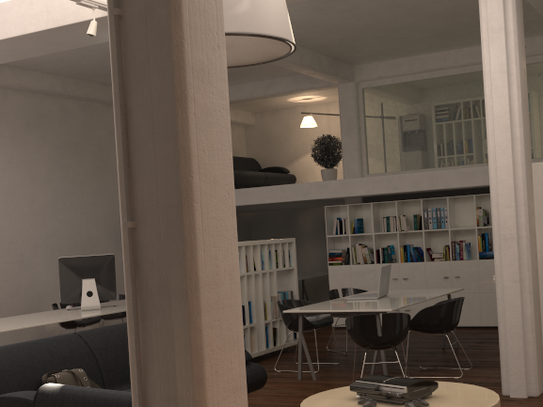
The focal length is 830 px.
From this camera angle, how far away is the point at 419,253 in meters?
15.9

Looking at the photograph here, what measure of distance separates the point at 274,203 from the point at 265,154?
5.59 meters

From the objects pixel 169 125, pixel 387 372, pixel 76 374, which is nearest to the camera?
pixel 169 125

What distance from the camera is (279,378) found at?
11404 millimetres

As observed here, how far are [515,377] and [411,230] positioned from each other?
7.07m

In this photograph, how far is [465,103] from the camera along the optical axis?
635 inches

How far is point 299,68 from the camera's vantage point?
50.4ft

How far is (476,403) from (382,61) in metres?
11.4

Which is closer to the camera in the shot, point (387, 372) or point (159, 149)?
point (159, 149)

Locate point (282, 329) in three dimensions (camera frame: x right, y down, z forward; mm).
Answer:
(187, 2088, 13747)

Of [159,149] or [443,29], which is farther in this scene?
[443,29]

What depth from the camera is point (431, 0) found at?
1249 cm

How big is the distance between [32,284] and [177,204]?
13101 mm

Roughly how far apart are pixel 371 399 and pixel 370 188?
31.5ft

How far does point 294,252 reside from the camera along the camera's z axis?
14.2 metres

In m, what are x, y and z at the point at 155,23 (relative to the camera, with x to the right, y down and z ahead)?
(-0.50, -0.78, 3.70)

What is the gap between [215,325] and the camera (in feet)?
12.2

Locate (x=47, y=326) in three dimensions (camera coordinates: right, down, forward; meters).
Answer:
(-4.32, 2.38, 16.22)

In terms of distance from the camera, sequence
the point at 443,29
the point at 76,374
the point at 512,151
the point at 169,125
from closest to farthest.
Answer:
the point at 169,125 → the point at 76,374 → the point at 512,151 → the point at 443,29

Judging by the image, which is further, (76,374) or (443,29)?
(443,29)

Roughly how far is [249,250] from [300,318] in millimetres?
2161

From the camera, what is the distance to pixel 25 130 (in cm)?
1617

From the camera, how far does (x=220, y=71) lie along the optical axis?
3.91 metres
